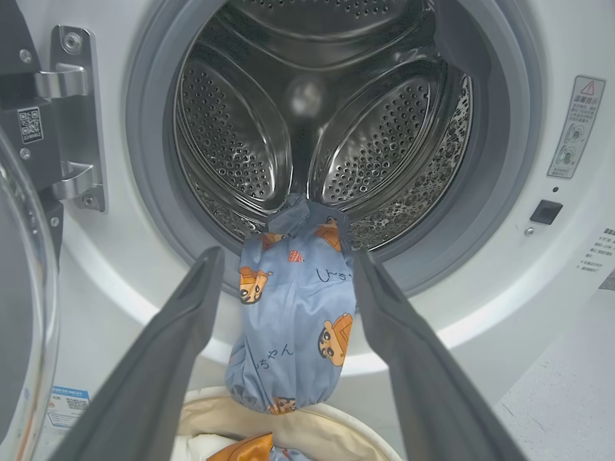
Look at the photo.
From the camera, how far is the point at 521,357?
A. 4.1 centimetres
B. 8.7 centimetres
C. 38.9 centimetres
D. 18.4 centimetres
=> C.
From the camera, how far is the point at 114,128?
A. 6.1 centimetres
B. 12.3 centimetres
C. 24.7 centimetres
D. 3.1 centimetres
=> C.
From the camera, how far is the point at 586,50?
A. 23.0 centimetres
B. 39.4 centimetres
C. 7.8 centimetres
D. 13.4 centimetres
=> A.
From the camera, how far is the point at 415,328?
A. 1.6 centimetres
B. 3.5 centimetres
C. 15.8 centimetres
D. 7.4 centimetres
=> D.
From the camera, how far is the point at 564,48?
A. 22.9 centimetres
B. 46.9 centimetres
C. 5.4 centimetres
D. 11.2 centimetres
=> A.
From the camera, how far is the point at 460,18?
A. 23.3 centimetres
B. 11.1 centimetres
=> A.
